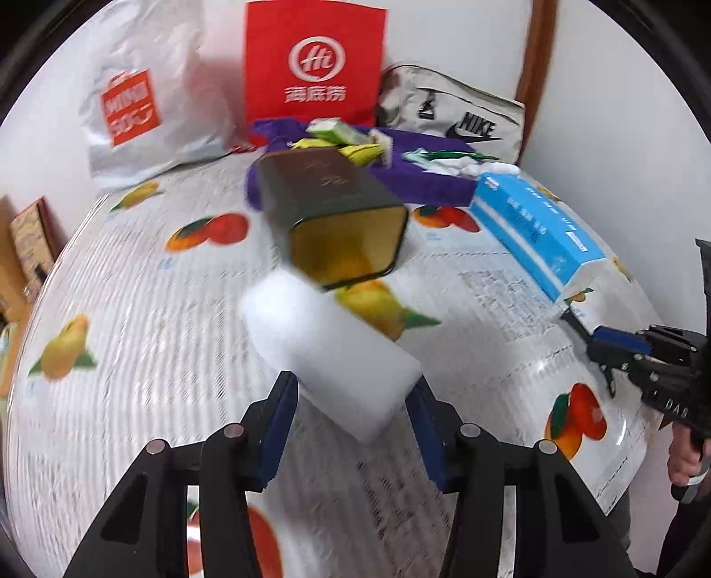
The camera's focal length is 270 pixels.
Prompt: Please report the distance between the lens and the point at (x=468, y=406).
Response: That's 14.3 cm.

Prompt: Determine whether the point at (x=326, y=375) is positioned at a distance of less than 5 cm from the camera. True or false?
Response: False.

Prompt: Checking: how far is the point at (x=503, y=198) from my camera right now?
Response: Estimated at 24.2 cm.

